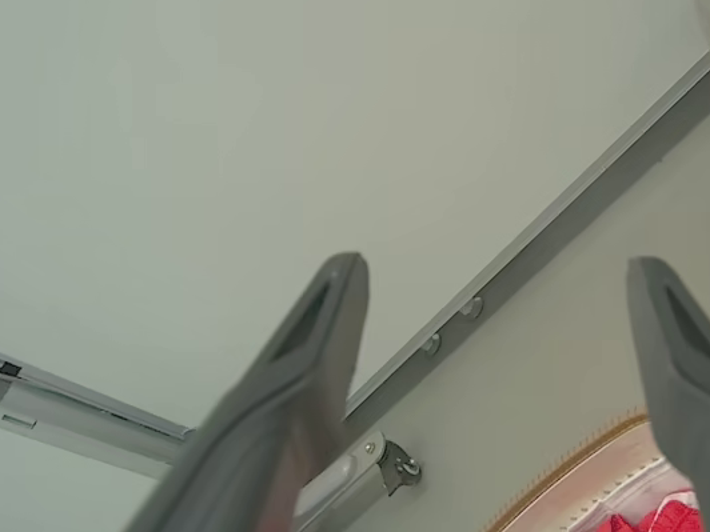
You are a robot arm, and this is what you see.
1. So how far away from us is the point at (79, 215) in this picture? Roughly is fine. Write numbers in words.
eighty-one centimetres
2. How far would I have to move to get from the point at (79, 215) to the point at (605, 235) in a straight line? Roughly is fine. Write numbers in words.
sixty-two centimetres
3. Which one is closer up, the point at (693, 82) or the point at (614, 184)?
the point at (693, 82)
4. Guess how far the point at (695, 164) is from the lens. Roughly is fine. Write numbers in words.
seventy-one centimetres
